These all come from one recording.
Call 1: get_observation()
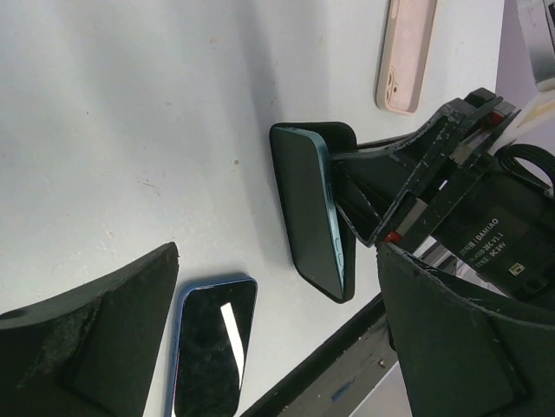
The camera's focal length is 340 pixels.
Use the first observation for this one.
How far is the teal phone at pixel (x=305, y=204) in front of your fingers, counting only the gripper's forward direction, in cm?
9.7 centimetres

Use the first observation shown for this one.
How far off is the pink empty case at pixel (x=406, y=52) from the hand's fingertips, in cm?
32.8 centimetres

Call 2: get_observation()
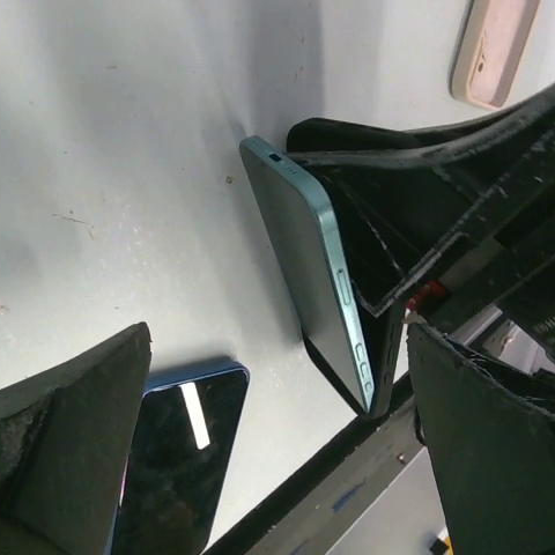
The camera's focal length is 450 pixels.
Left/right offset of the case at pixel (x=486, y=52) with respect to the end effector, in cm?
Right by 14.2 centimetres

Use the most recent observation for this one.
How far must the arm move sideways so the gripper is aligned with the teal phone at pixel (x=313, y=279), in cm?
Right by 1.6 centimetres

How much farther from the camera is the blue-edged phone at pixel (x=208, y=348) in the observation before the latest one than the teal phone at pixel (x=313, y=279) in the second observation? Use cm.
8.2 centimetres

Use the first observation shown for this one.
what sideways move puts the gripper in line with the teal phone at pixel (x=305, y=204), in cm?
Right by 2.2 centimetres

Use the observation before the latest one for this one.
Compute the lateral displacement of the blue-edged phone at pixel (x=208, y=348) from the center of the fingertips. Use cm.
Left by 5.8 centimetres

